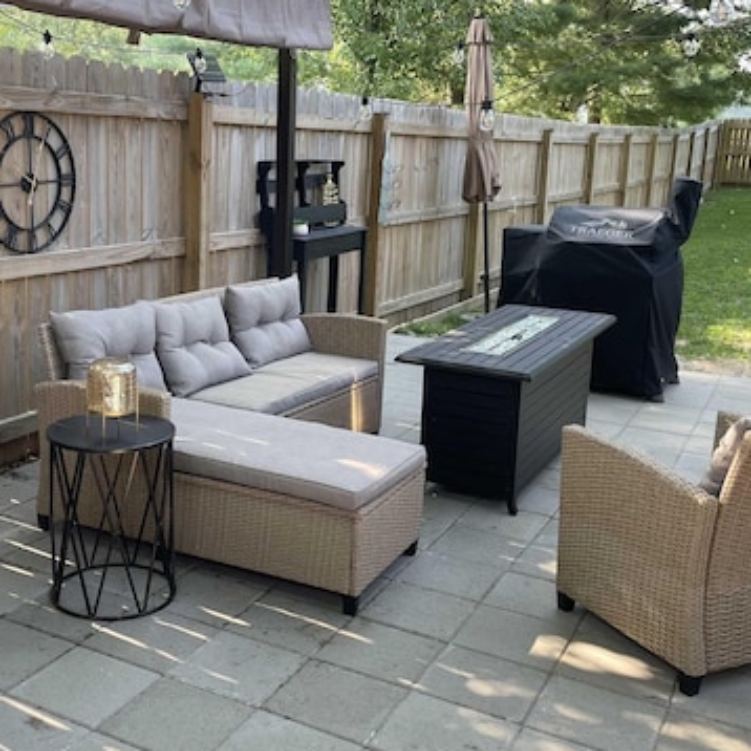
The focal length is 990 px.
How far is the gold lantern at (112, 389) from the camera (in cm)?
341.2
